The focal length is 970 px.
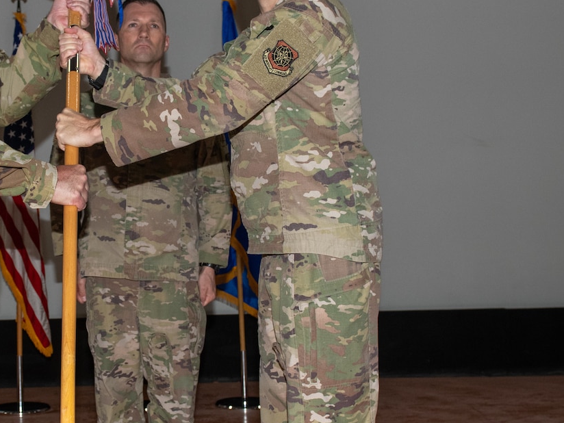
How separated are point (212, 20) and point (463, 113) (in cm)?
171

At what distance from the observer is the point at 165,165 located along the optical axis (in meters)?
3.16

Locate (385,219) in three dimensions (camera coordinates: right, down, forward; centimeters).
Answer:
(63, 5, 618)

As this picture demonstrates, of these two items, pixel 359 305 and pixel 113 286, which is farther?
pixel 113 286

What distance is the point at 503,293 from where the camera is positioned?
6467 millimetres

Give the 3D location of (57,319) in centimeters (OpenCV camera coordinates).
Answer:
(-142, 68, 597)

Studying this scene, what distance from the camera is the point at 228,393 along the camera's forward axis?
5.70 metres

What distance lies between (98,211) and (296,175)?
1065 millimetres

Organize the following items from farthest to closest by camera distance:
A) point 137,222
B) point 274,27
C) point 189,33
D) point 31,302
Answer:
1. point 189,33
2. point 31,302
3. point 137,222
4. point 274,27

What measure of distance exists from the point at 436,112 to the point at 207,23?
1567 millimetres

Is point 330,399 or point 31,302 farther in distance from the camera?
point 31,302

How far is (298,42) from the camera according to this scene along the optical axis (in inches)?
86.8

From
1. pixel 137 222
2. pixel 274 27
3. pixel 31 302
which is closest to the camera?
pixel 274 27

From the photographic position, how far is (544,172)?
21.5ft

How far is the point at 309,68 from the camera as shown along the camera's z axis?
88.2 inches

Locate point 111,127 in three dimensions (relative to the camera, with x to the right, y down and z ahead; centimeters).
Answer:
(-41, -20, 228)

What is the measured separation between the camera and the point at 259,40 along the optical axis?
7.20ft

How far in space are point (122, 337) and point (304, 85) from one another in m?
1.21

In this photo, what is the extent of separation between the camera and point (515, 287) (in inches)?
255

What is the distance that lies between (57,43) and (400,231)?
4.01m

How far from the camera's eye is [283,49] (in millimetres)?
2190

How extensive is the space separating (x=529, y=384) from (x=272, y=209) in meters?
4.26
